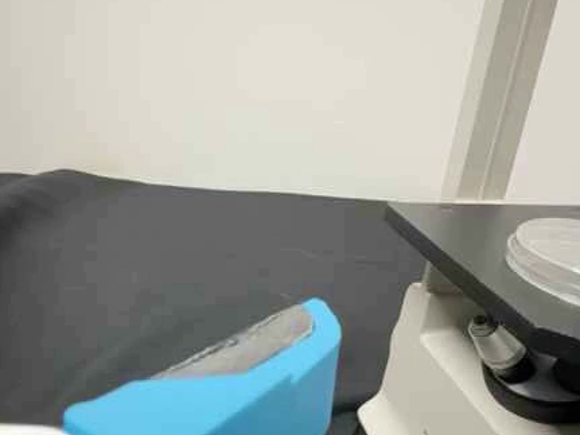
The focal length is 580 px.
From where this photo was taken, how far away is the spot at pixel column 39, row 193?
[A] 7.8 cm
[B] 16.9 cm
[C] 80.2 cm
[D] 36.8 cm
C
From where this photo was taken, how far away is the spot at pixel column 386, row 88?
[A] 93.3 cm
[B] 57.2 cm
A
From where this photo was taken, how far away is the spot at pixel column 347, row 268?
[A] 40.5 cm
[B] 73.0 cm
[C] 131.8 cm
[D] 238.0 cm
B
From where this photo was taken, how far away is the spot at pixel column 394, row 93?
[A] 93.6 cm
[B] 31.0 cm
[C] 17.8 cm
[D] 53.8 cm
A
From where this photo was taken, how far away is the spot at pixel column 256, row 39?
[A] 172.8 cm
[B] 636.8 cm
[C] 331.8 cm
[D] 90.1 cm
D
